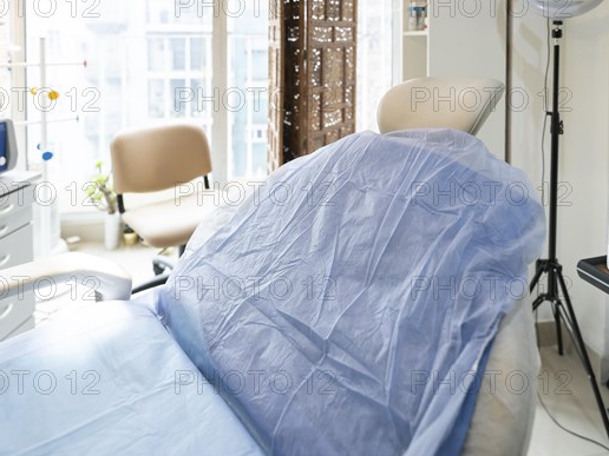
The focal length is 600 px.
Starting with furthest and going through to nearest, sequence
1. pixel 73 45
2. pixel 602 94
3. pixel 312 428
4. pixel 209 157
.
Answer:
1. pixel 73 45
2. pixel 209 157
3. pixel 602 94
4. pixel 312 428

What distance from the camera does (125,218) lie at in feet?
8.48

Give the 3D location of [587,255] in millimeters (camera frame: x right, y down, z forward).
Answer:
(1078, 104, 2310)

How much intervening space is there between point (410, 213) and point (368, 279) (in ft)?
0.50

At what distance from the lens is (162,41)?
149 inches

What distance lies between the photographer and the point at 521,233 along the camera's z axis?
101 centimetres

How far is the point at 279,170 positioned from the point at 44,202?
7.46 feet

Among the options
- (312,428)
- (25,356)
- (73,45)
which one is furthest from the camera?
(73,45)

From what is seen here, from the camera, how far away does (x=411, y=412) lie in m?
0.82

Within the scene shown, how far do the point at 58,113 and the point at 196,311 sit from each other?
9.59ft

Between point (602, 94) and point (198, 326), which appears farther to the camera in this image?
point (602, 94)

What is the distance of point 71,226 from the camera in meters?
3.86

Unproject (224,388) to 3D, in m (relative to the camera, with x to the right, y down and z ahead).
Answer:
(-0.14, 0.28, 1.02)

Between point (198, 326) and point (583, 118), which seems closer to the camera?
point (198, 326)

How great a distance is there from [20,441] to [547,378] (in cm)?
193

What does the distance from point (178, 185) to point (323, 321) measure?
2.02m

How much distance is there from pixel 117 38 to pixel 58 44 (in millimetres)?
356

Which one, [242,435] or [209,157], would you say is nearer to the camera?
[242,435]

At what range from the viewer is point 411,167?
1191 mm

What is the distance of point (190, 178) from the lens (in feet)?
9.47

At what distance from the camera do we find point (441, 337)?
88 cm

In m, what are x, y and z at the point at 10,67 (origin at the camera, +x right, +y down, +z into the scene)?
(-1.51, -0.82, 3.02)

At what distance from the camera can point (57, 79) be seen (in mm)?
3617
